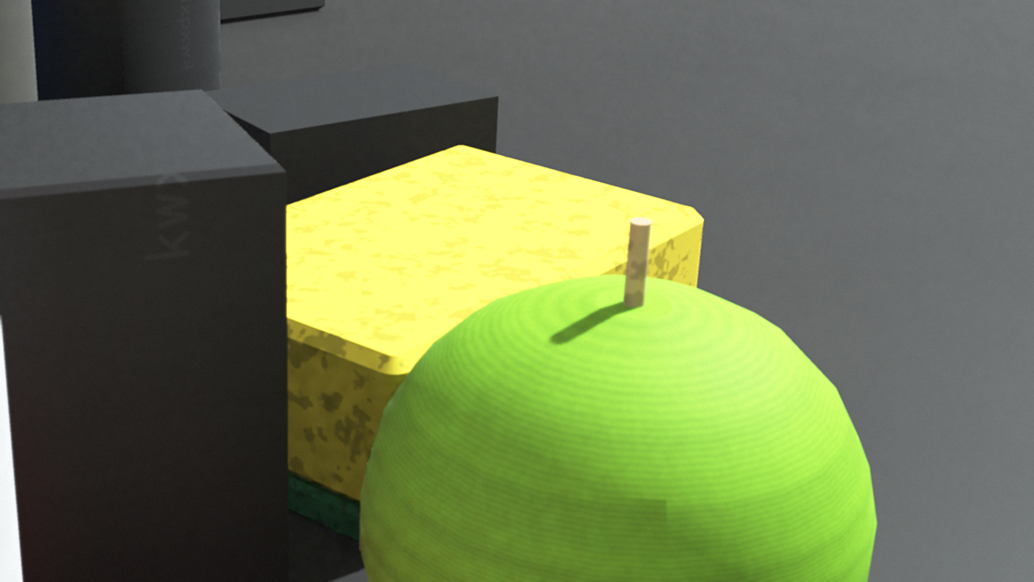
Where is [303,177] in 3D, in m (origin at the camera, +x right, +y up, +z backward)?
(-0.045, 0.024, -0.326)

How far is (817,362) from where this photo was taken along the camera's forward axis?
306 millimetres

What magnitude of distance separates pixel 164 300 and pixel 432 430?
33 mm

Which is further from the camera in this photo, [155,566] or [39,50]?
[39,50]

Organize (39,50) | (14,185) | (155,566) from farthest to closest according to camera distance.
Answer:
(39,50), (155,566), (14,185)

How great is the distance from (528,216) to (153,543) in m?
0.113

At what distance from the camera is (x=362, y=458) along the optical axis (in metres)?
0.230

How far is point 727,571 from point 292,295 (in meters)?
0.101

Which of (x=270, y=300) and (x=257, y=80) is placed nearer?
(x=270, y=300)

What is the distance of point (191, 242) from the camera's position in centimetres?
17.3

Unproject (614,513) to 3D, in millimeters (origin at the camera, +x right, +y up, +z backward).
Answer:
(10, -23, -161)

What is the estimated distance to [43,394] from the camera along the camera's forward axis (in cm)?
17.2

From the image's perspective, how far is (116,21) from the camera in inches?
15.23

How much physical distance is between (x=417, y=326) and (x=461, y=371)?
5.8 centimetres

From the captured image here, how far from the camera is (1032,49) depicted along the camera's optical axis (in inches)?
22.31

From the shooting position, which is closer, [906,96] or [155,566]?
[155,566]

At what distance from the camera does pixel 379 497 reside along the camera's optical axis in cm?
17.8

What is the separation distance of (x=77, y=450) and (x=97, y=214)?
0.028 m

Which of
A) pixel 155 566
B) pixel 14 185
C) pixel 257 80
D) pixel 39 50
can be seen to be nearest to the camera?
pixel 14 185

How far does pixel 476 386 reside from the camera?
17.3 cm

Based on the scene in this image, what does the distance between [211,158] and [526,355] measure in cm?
4.2

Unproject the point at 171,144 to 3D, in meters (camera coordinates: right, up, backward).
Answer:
(-0.040, 0.017, -0.179)

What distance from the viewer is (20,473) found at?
17.4 centimetres
